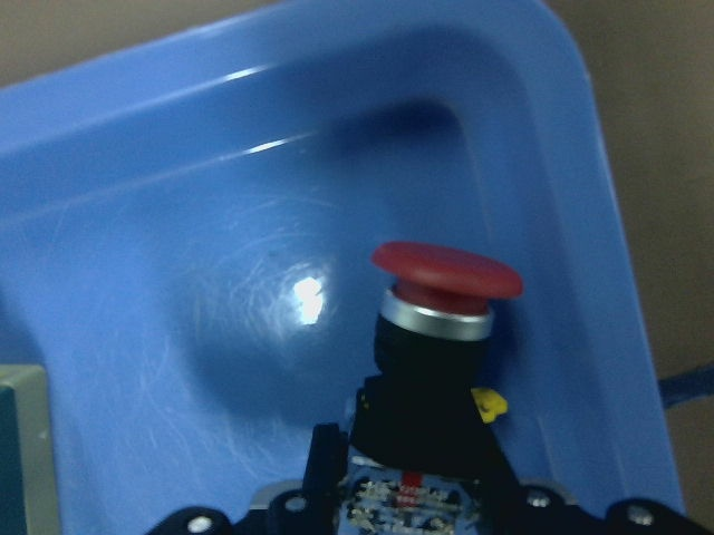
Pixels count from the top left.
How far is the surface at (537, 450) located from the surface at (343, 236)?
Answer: Roughly 8.8 cm.
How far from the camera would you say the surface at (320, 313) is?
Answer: Close to 15.3 cm.
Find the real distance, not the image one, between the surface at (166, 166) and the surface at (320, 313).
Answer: About 6.0 cm, straight-line.
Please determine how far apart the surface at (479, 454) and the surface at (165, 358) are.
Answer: Somewhere around 9.3 cm.
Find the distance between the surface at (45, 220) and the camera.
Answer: It's roughly 14.8 cm from the lens.
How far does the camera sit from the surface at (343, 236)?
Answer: Its depth is about 15.0 cm.
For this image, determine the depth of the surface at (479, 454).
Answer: Roughly 13.2 cm.
